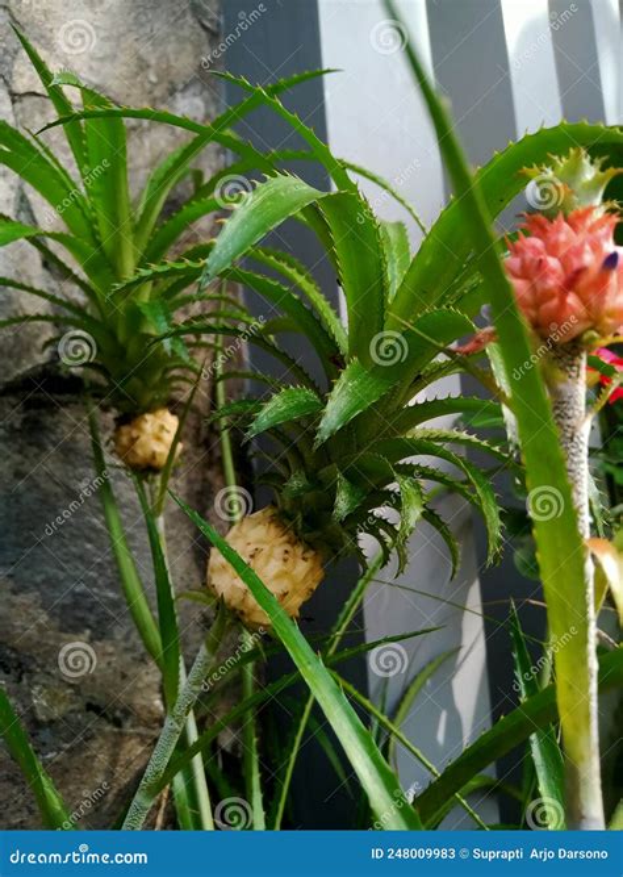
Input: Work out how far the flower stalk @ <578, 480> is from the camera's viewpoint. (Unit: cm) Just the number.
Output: 55.0
